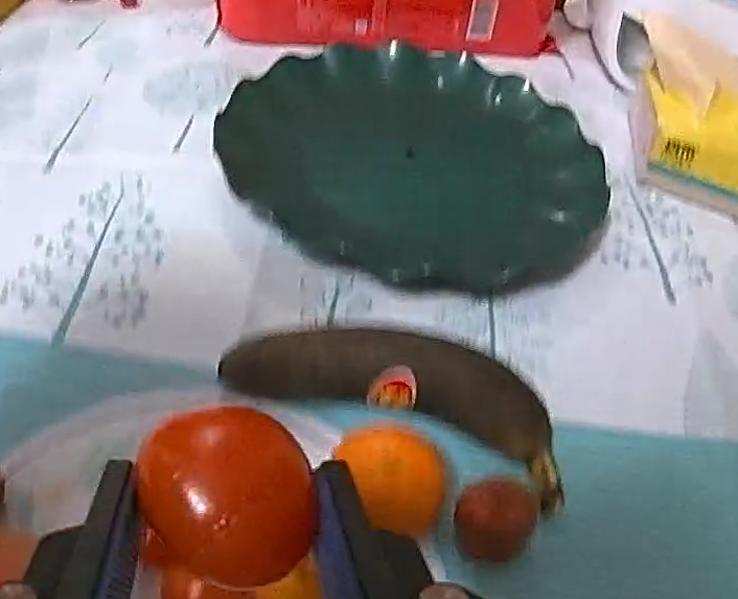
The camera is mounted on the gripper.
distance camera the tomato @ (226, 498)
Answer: Approx. 9.9 centimetres
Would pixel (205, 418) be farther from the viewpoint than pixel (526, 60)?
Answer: No
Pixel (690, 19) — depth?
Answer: Approx. 42.2 centimetres
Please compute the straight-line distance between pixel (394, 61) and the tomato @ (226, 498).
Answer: Approx. 41.3 centimetres
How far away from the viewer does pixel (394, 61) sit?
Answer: Approx. 45.3 centimetres
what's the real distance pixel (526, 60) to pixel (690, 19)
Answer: Approx. 15.6 centimetres
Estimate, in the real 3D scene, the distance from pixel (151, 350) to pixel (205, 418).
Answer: Approx. 18.6 centimetres
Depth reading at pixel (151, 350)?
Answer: Approx. 28.2 centimetres
